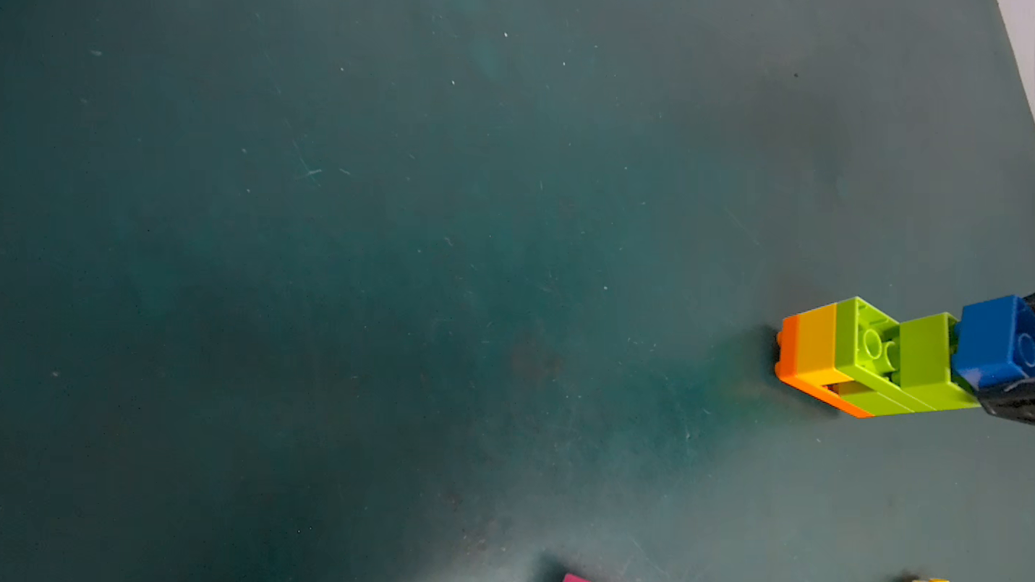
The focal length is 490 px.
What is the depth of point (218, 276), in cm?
13.9
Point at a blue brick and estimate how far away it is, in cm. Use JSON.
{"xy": [1003, 340], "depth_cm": 18.1}
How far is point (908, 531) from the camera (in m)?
0.262
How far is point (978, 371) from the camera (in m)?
0.188
